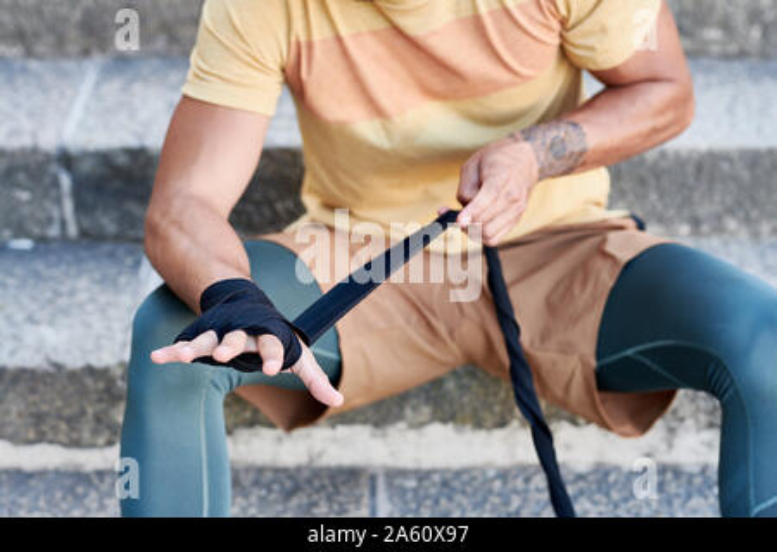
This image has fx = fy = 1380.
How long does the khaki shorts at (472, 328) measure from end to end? About 0.47 m.
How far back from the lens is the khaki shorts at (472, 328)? About 1.45 m.
